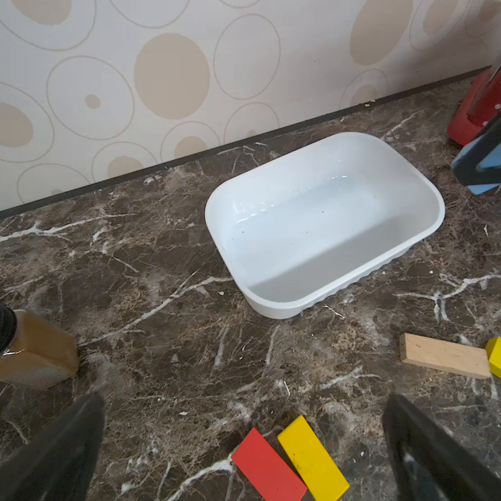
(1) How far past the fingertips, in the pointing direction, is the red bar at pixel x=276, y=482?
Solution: 2.4 inches
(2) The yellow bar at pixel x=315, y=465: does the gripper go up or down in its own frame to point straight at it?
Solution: Down
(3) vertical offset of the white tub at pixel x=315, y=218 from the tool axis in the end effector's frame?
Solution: Down by 1.8 inches
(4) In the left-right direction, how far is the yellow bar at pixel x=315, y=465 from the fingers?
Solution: Right by 2.3 inches
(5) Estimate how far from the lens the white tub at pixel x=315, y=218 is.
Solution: 14.7 inches
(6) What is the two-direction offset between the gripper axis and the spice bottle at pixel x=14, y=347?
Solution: Left by 7.2 inches, then down by 3.0 inches
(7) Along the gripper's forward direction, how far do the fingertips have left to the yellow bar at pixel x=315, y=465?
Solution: 2.8 inches
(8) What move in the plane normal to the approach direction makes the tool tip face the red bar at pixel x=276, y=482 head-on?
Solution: Right by 1.0 inches, then down by 6.9 inches
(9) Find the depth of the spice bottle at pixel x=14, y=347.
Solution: 8.7 inches
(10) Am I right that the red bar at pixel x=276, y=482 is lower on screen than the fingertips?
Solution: Yes
